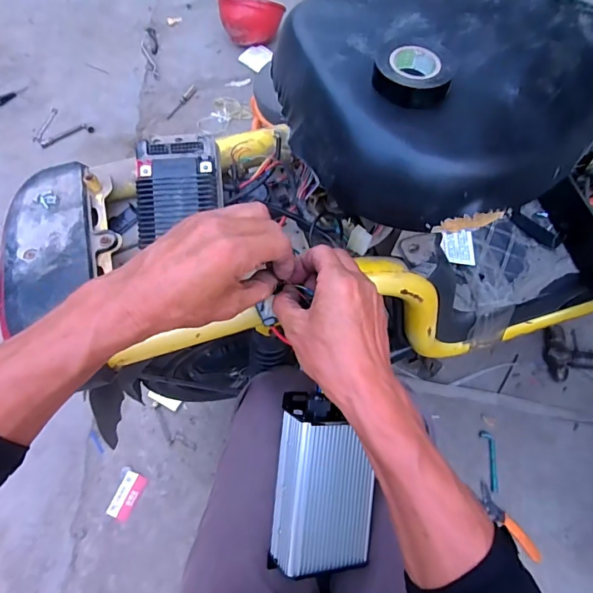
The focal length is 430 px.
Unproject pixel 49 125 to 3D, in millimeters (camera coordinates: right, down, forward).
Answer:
(-789, -545, 1372)

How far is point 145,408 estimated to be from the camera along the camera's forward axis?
972mm

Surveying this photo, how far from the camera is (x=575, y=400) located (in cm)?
88.8

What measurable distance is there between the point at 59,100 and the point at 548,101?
1.538 meters

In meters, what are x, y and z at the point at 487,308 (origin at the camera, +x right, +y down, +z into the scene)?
(0.282, 0.018, 0.635)

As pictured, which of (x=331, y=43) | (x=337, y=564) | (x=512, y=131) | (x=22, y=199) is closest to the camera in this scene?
(x=512, y=131)

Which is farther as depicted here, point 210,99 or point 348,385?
point 210,99

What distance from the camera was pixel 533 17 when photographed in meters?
0.373

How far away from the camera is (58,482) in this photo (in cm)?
89.5

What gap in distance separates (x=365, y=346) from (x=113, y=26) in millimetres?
1761

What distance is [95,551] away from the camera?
0.844 m

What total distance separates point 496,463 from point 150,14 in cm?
185.0

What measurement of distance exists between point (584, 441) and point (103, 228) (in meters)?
0.937

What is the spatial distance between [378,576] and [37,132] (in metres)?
1.506

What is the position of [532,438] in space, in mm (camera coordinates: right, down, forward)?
(471, 284, 857)

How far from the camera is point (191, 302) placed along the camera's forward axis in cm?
31.4

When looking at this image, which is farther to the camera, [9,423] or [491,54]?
[491,54]

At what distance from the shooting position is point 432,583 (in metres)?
0.292

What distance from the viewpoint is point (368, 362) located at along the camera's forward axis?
326mm

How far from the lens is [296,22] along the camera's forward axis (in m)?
0.395

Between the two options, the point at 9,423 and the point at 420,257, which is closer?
the point at 9,423

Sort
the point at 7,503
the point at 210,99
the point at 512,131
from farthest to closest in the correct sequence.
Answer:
the point at 210,99, the point at 7,503, the point at 512,131

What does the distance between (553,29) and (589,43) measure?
0.033 meters
